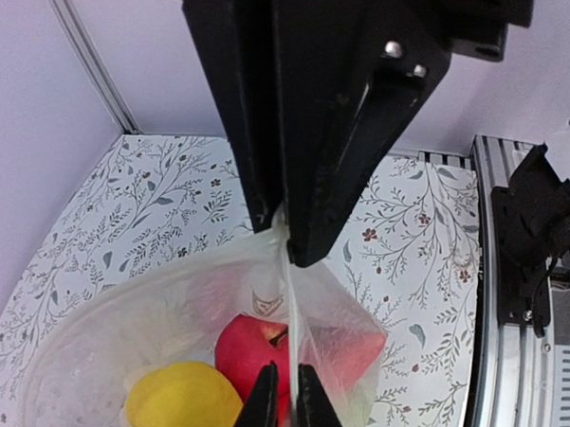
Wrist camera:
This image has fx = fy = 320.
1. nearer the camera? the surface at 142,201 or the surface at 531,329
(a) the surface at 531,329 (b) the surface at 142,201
a
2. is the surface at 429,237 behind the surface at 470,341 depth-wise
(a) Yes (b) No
a
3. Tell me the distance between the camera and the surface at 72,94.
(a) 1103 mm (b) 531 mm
b
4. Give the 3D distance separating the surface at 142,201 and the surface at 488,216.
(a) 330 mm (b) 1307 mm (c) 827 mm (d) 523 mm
d
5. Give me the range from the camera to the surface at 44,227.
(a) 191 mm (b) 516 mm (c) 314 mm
b
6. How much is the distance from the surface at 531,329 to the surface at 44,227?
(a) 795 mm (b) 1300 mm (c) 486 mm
a
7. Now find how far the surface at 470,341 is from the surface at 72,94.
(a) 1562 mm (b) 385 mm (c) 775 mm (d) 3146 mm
c
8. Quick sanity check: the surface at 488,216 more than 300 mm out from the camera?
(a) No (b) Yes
b
